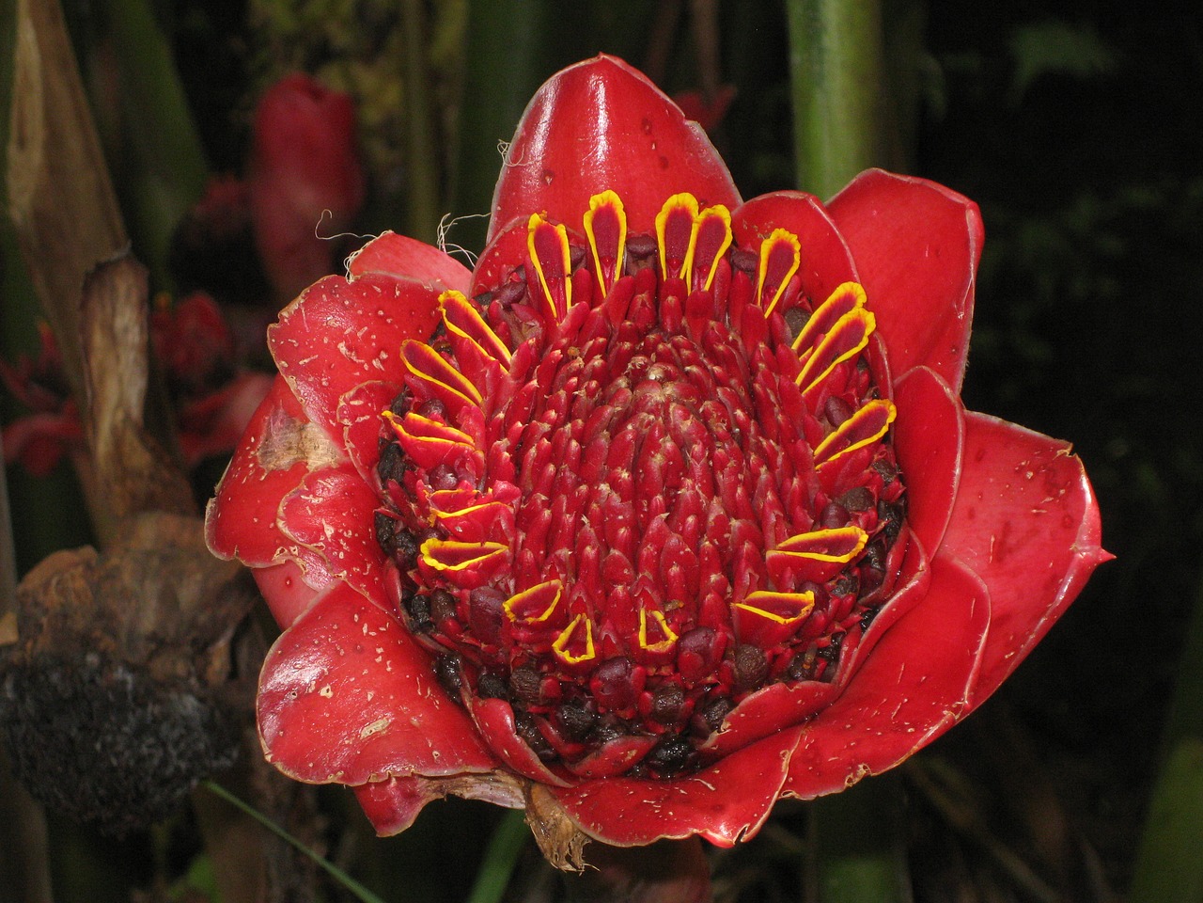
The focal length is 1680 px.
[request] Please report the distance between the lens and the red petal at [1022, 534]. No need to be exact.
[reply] 285 millimetres
